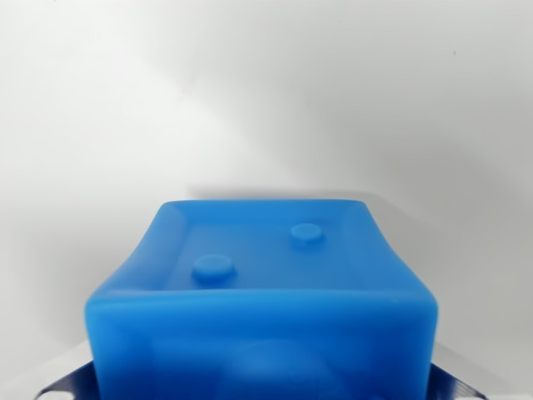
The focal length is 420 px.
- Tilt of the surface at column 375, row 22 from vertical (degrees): 90
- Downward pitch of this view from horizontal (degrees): 74
